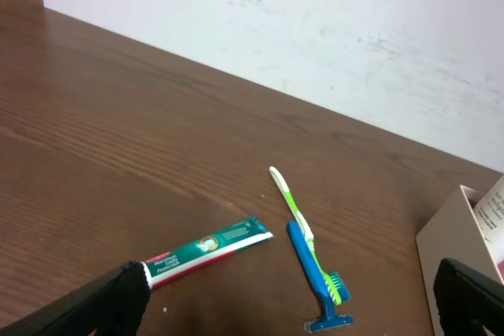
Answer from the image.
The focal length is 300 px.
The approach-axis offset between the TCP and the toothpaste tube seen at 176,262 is 10.9 cm.
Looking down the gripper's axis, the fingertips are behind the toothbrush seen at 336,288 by 12.6 cm.
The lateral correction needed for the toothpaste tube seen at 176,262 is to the left.
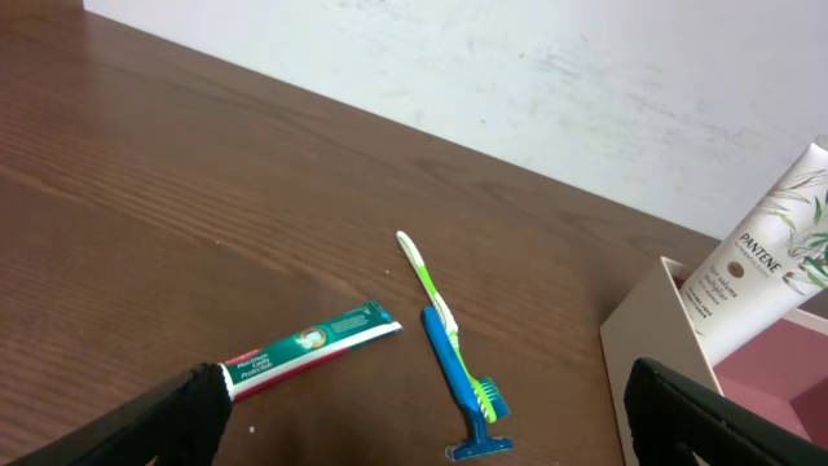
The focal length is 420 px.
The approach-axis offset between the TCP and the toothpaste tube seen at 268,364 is 10.9 cm.
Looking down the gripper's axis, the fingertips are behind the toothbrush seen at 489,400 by 12.6 cm.
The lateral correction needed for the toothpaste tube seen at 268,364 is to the left.
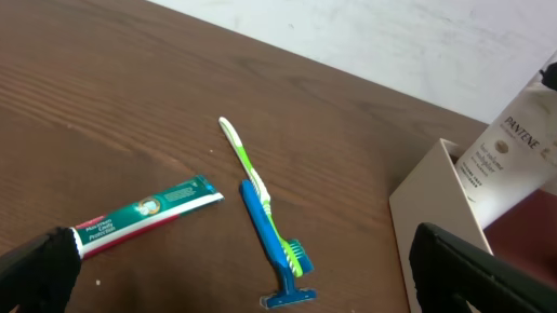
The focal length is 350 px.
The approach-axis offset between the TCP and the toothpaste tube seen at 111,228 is 10.9 cm.
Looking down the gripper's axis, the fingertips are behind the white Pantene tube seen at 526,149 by 14.5 cm.
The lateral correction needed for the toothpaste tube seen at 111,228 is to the left.
